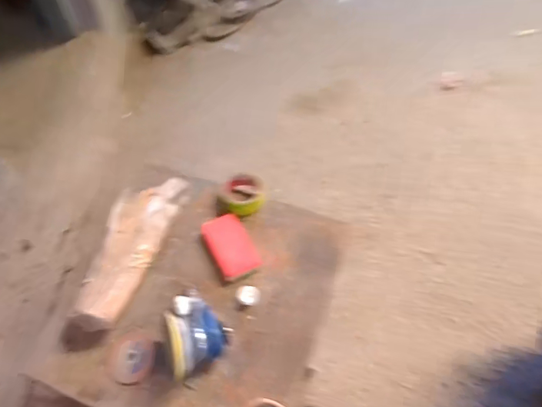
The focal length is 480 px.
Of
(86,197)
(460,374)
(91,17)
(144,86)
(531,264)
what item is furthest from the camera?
(144,86)

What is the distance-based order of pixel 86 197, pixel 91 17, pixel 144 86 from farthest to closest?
pixel 144 86 > pixel 91 17 > pixel 86 197

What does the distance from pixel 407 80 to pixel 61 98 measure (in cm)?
131.1

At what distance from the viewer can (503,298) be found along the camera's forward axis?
1.398 metres

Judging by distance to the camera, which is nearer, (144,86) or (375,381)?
(375,381)

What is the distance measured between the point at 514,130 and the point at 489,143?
124mm

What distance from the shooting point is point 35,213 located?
132.1 centimetres

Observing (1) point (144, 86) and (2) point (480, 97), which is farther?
(1) point (144, 86)

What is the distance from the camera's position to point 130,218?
3.334 feet

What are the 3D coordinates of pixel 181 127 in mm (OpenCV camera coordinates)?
(-323, -275, 1736)

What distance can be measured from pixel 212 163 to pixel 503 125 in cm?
106.0

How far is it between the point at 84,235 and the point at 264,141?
27.38 inches

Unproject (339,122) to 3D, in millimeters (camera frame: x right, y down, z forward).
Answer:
(245, -290, 1749)

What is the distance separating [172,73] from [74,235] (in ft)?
2.498

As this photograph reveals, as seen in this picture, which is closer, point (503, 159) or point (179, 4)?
point (503, 159)

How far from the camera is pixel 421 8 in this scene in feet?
6.699

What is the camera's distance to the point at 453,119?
178.5cm

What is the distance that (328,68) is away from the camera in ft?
6.089

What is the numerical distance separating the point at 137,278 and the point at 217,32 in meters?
1.452

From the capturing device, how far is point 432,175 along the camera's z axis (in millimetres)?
1628

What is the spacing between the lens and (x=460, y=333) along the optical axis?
1.322m

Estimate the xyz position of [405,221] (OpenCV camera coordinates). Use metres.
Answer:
(0.419, 0.058, 1.520)

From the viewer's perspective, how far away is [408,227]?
1507 millimetres
